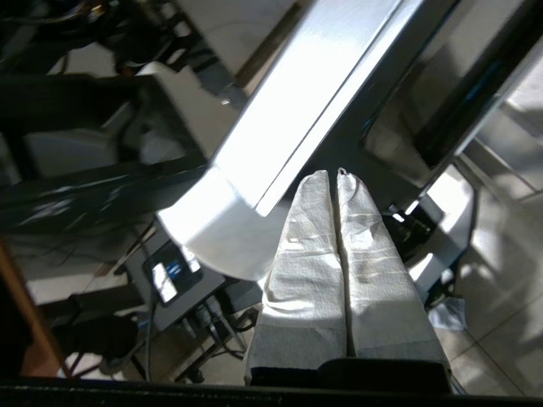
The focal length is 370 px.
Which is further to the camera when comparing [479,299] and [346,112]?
[479,299]

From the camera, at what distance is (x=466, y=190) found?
2.957 ft

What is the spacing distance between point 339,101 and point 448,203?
88.3 cm

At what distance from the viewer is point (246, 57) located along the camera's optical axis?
1.451 metres

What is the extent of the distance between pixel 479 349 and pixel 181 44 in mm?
1217

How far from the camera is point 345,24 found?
0.487 ft

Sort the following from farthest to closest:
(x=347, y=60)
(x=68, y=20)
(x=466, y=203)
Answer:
(x=466, y=203) → (x=68, y=20) → (x=347, y=60)

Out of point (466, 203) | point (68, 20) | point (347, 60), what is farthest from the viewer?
point (466, 203)

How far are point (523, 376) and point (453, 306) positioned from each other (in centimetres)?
28.5

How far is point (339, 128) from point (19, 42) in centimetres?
47.0

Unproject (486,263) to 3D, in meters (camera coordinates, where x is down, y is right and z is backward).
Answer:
(0.191, 0.681, -1.109)

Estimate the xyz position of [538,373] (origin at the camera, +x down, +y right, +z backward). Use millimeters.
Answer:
(514, 804, -1034)

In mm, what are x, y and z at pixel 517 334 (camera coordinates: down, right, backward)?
(405, 757, -1065)

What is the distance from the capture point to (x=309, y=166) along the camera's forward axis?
0.167 metres

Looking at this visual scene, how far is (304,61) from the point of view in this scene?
159mm

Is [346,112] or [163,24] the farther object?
[163,24]

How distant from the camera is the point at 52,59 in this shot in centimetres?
48.5

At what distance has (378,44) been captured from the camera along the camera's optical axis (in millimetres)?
143

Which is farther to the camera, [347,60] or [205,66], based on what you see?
[205,66]

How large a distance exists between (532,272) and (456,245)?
339 mm

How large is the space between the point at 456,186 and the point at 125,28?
80.9cm

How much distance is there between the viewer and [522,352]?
1056 mm

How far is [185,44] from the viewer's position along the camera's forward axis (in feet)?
1.854
